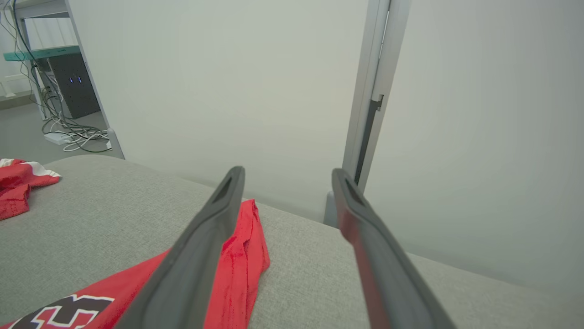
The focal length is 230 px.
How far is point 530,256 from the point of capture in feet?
1.458

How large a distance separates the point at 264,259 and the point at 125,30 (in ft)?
2.545

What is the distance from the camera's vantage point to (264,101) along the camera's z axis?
1.804 feet

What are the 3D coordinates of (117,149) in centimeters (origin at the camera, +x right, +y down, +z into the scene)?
(-74.2, -5.5, 94.8)

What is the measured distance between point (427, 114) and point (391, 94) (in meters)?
0.077

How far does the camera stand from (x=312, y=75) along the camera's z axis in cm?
47.3

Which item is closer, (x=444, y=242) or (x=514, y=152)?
(x=514, y=152)

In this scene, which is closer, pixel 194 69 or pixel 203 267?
pixel 203 267

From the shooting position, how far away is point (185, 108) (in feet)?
2.217

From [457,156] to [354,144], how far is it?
0.658 ft

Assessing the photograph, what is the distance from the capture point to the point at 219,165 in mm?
727

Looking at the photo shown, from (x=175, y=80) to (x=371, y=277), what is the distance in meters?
0.731

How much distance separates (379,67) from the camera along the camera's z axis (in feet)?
1.381

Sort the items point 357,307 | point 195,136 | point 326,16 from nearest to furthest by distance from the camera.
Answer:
1. point 357,307
2. point 326,16
3. point 195,136

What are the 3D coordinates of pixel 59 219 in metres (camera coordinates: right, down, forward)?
(-0.329, 0.081, 0.305)

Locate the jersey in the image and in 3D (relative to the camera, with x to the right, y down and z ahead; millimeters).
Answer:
[244,256], at (-52, 108, 256)

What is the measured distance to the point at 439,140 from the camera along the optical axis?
428 mm

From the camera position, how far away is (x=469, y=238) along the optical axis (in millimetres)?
488
